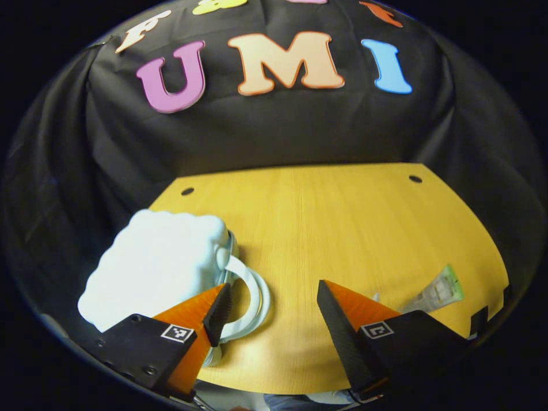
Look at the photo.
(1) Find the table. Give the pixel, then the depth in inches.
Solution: (341, 228), 16 in
